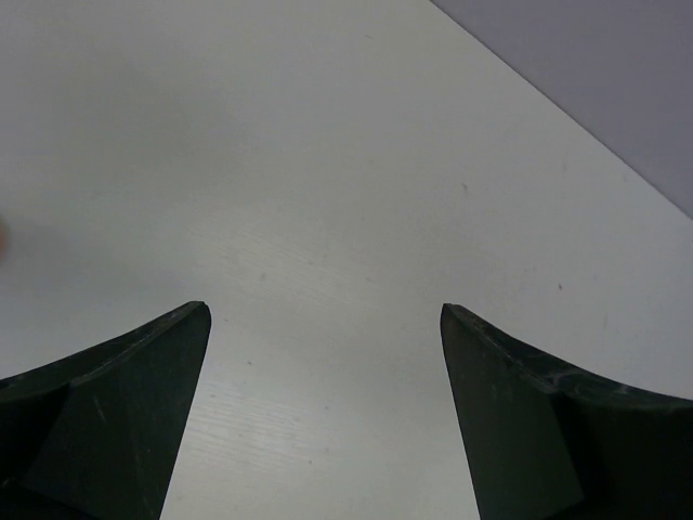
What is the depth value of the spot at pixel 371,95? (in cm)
44.3 centimetres
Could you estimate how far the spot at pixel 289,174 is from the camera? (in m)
0.408 metres
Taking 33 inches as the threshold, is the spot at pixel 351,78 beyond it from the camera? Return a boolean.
false
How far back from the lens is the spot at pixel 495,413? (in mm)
98 millimetres
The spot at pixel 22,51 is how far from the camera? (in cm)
31.8 centimetres
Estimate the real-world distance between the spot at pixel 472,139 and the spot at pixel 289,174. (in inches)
9.2 inches
